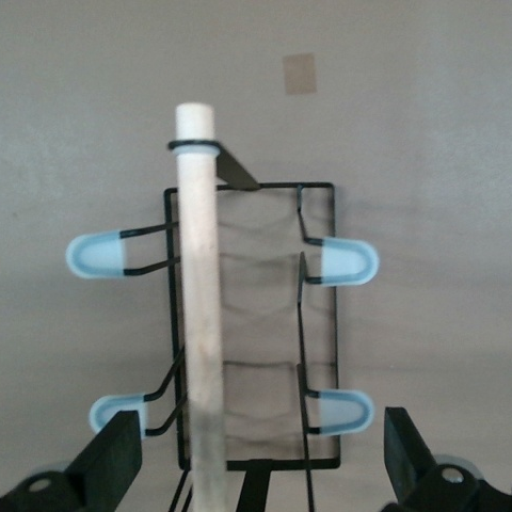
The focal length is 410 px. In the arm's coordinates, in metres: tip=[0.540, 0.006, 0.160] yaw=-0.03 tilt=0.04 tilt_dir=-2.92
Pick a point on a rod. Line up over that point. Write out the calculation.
Rod: at (200, 299)
Where the gripper would land: (286, 318)
Gap right in the image ≈ -0.022 m
Gap up in the image ≈ 0.048 m
Image right, in the arm's axes = (cos(yaw), sin(yaw)) = (cos(-0.03), sin(-0.03)) = (1.000, -0.030)
Image up, in the arm's axes = (-sin(yaw), cos(yaw)) = (0.030, 1.000)
Move = gap right × image right + gap up × image up = -0.022 × (1.000, -0.030) + 0.048 × (0.030, 1.000) = (-0.021, 0.049) m
Goal = tip + move = (0.540, 0.006) + (-0.021, 0.049) = (0.519, 0.055) m
Distance to move = √((-0.021)² + 0.049²) = 0.053 m
Lined up already (within 0.02 m)? 0.053 ≥ 0.02, so no
